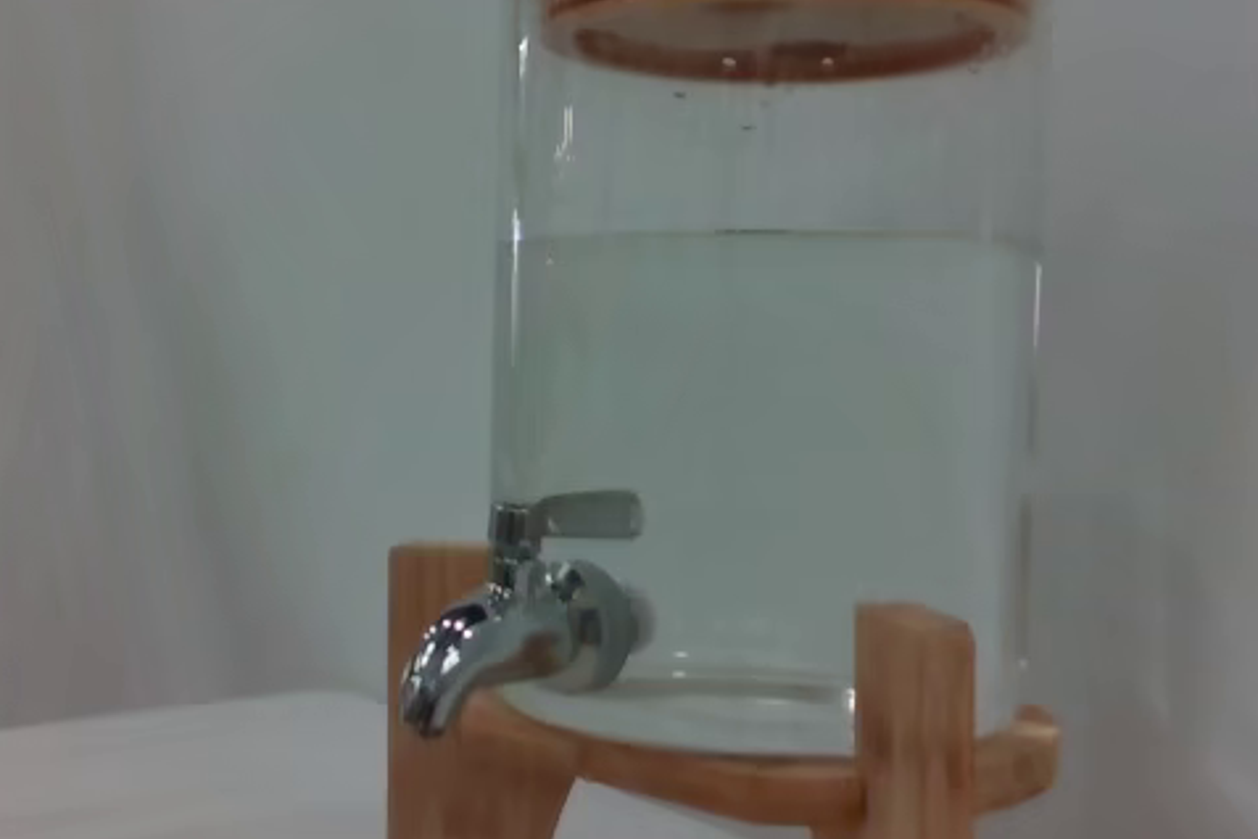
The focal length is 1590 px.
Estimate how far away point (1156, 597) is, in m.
0.523
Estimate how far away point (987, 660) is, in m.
0.405
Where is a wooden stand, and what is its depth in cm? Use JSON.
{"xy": [478, 792], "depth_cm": 47.7}
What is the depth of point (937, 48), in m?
0.400
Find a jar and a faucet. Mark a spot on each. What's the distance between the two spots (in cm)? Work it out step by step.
Jar: pixel (776, 59), depth ≈ 39.5 cm
Faucet: pixel (549, 621), depth ≈ 39.8 cm
Offset across the image ≈ 15.0 cm
Depth offset = 39.8 − 39.5 = 0.3 cm
Total distance = √(offset across the image² + depth offset²) = √(15.0² + 0.3²) = 15.0 cm
